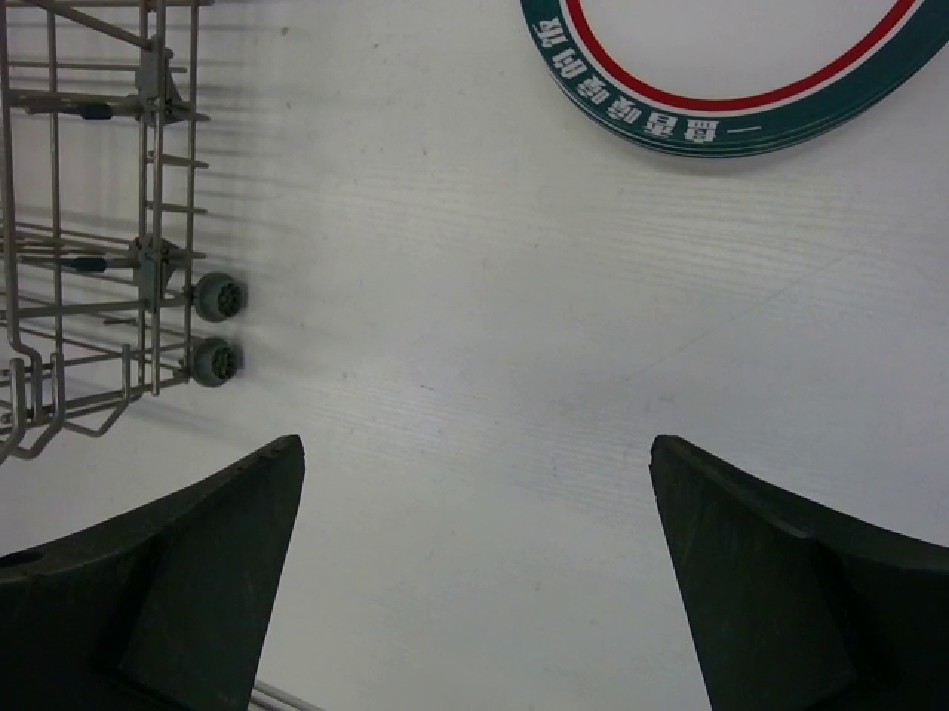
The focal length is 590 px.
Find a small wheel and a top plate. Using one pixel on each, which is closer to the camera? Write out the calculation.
Small wheel: at (218, 299), depth ≈ 39.5 cm
Top plate: at (743, 80), depth ≈ 28.3 cm
Comparison: 28.3 < 39.5
Closer: top plate
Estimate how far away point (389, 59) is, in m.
0.36
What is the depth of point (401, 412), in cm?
38.9
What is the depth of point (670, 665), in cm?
34.7
